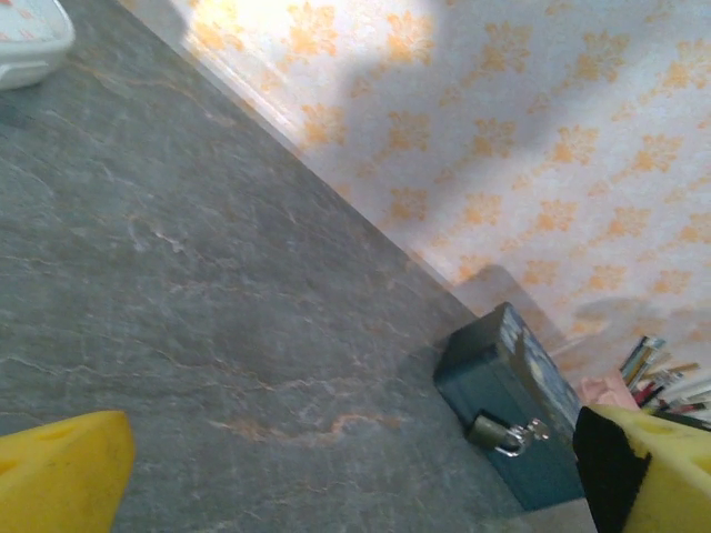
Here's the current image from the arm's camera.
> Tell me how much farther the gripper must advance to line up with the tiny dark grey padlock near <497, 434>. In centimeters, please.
The tiny dark grey padlock near <497, 434> is 23.0 centimeters ahead.
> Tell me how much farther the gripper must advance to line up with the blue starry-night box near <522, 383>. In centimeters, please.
The blue starry-night box near <522, 383> is 24.0 centimeters ahead.
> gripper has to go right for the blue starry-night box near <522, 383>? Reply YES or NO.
YES.
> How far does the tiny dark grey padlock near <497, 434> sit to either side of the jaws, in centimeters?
It's 13.2 centimeters right.
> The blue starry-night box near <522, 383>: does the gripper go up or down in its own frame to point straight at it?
For pointing at the blue starry-night box near <522, 383>, the required vertical shift in the end effector's frame is down.
